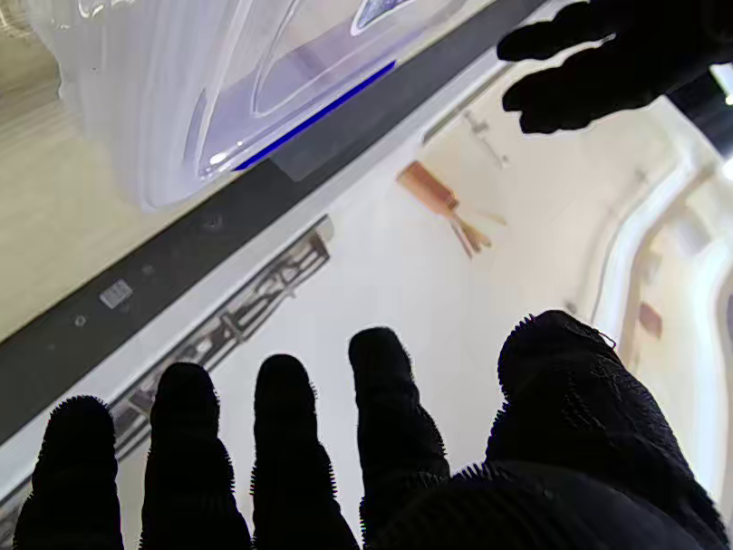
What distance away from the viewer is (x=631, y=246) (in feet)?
2.83

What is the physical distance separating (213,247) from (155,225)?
0.08 m

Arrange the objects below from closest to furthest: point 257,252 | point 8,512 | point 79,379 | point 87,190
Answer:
point 87,190, point 8,512, point 79,379, point 257,252

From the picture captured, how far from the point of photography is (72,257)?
355 millimetres

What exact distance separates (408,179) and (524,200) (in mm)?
208

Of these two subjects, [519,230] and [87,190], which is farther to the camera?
[519,230]

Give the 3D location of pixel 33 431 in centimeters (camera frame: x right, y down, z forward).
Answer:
(-27.0, 12.7, 38.2)

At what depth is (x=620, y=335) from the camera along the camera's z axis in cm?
77.9

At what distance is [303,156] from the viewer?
61.2 cm

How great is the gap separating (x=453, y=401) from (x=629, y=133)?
0.67m

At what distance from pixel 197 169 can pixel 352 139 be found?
1.717 ft

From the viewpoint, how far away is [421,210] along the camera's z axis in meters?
0.68

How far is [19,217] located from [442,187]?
55.6cm

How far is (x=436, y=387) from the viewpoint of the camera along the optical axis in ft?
1.95

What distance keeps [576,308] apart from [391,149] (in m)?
0.36

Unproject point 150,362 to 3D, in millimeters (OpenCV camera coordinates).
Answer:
(-199, 81, 444)

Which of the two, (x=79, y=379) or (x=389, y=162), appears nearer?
(x=79, y=379)

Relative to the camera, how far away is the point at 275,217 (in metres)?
0.56

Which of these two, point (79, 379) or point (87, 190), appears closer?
point (87, 190)

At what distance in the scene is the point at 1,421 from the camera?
37.5cm

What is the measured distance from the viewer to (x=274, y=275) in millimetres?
535

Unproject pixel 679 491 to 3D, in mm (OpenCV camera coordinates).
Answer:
(33, 23, 55)

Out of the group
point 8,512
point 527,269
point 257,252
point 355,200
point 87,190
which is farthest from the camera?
point 527,269
